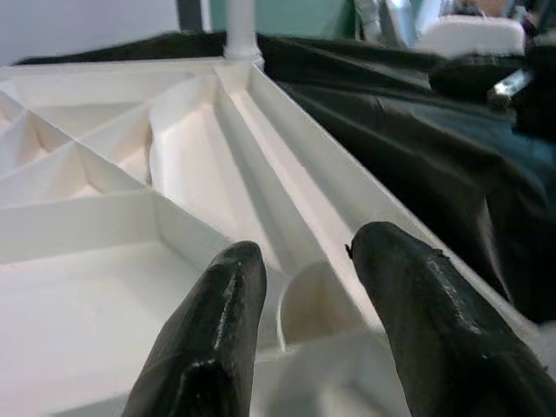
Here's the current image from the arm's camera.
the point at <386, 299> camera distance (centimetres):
8.3
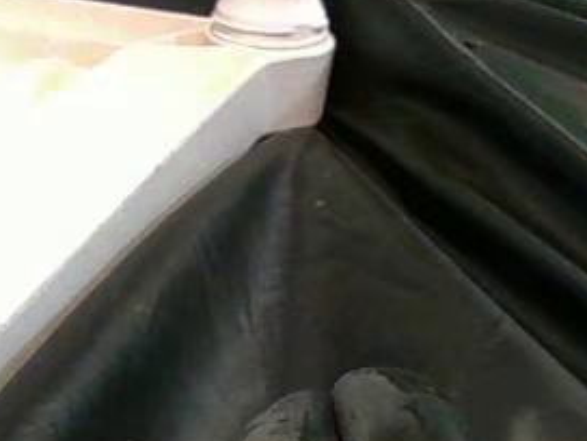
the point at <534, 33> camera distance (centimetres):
36.5
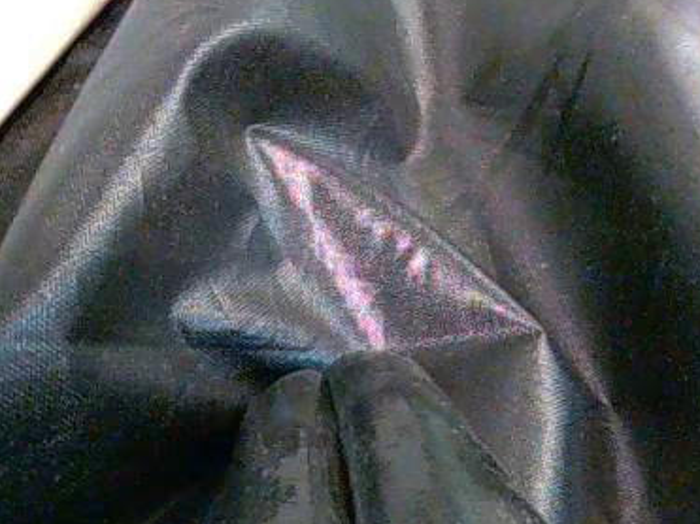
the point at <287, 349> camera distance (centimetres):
9.6
